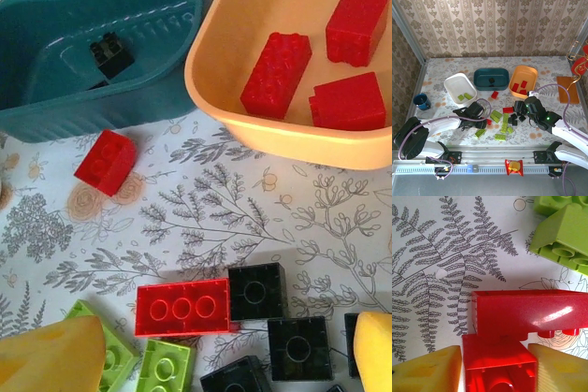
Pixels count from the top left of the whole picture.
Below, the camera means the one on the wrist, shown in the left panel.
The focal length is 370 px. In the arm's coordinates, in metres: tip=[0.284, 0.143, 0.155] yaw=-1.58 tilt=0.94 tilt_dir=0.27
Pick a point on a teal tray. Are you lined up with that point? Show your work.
Teal tray: at (64, 110)
Spot straight below the gripper: (306, 352)
Gap right in the image: about -0.166 m
Gap up in the image: about 0.179 m
Image right, in the arm's axes = (cos(yaw), sin(yaw)) = (cos(-1.58), sin(-1.58)) = (-0.009, -1.000)
Image up, in the arm's axes = (-sin(yaw), cos(yaw)) = (1.000, -0.009)
Move = gap right * image right + gap up * image up = -0.166 * (-0.009, -1.000) + 0.179 * (1.000, -0.009) = (0.180, 0.164) m
Target = tip + move = (0.284, 0.143) + (0.180, 0.164) = (0.464, 0.307) m
Distance to move = sqrt(0.180^2 + 0.164^2) = 0.244 m
Lined up (within 0.02 m)? 0.244 >= 0.02, so no
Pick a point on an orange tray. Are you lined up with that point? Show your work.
Orange tray: at (326, 143)
Spot straight below the gripper: (306, 352)
Gap right in the image: about 0.028 m
Gap up in the image: about 0.103 m
Image right, in the arm's axes = (cos(yaw), sin(yaw)) = (cos(-1.58), sin(-1.58)) = (-0.009, -1.000)
Image up, in the arm's axes = (-sin(yaw), cos(yaw)) = (1.000, -0.009)
Move = gap right * image right + gap up * image up = 0.028 * (-0.009, -1.000) + 0.103 * (1.000, -0.009) = (0.103, -0.029) m
Target = tip + move = (0.284, 0.143) + (0.103, -0.029) = (0.387, 0.114) m
Distance to move = sqrt(0.103^2 + (-0.029)^2) = 0.107 m
Lined up (within 0.02 m)? 0.107 >= 0.02, so no
